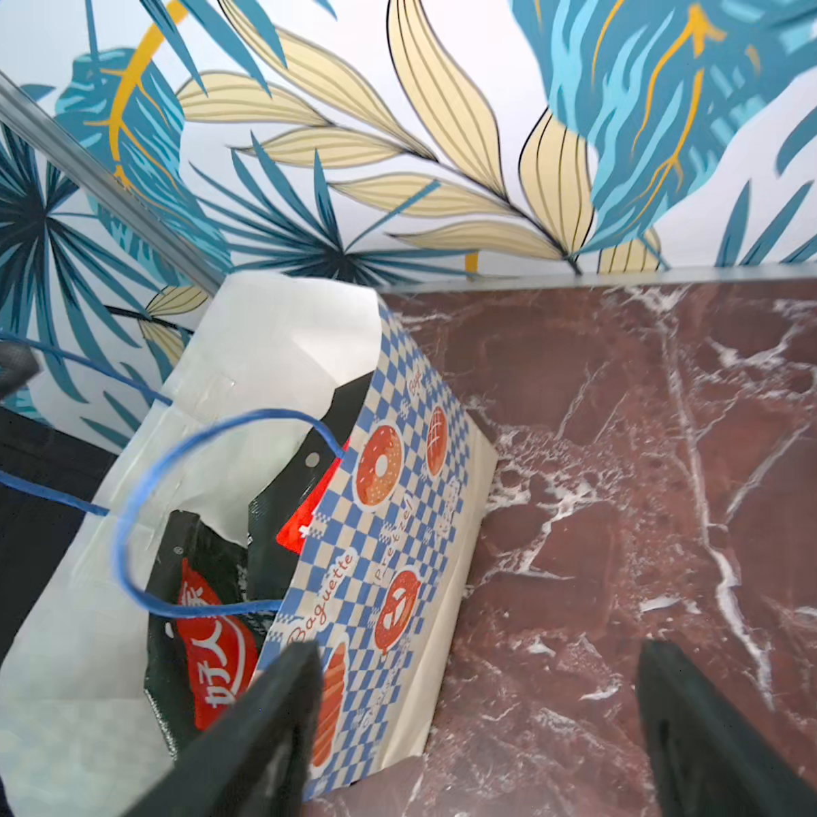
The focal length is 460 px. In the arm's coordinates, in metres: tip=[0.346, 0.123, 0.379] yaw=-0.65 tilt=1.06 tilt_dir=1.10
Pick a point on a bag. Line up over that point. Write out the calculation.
Bag: pixel (290, 338)
Going straight down, the gripper lands at: (609, 705)
Offset right in the picture ~ -0.208 m
Offset up in the picture ~ 0.237 m
Picture right, in the arm's axes = (cos(yaw), sin(yaw)) = (cos(-0.65), sin(-0.65)) = (0.796, -0.605)
Picture up, in the arm's axes = (-sin(yaw), cos(yaw)) = (0.605, 0.796)
Move = offset right * picture right + offset up * picture up = -0.208 * (0.796, -0.605) + 0.237 * (0.605, 0.796) = (-0.022, 0.314) m
Goal = tip + move = (0.346, 0.123) + (-0.022, 0.314) = (0.324, 0.437) m
Distance to move = sqrt((-0.022)**2 + 0.314**2) = 0.315 m
Lined up to begin with (within 0.02 m)? 0.315 >= 0.02, so no
